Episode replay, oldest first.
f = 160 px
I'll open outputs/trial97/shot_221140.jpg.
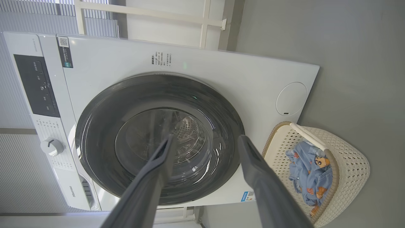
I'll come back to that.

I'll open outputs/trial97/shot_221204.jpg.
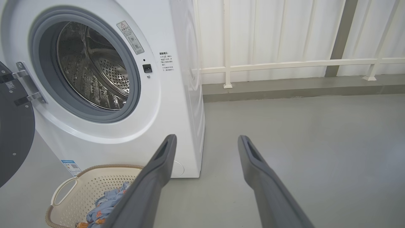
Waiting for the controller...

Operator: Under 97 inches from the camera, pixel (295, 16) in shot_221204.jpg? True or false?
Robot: true
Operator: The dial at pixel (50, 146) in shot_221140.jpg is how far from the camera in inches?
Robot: Approximately 16.5 inches.
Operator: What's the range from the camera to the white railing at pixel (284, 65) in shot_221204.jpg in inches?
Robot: About 45.6 inches.
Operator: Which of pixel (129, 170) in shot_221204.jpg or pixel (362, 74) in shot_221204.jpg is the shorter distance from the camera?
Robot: Pixel (129, 170) in shot_221204.jpg is the nearer one.
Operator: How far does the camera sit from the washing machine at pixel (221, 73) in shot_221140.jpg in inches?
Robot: Its depth is about 16.1 inches.
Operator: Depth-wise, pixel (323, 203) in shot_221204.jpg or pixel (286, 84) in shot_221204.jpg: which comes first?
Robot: That's pixel (323, 203) in shot_221204.jpg.
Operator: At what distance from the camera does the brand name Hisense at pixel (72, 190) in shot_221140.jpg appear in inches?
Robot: It's about 19.9 inches away.
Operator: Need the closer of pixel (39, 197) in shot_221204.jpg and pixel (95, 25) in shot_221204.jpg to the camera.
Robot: Pixel (95, 25) in shot_221204.jpg, I think.
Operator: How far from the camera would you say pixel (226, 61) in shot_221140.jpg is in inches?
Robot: Looks like 15.7 inches.
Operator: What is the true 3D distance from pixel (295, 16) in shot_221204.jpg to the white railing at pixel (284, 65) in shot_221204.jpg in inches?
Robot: 12.8 inches or so.
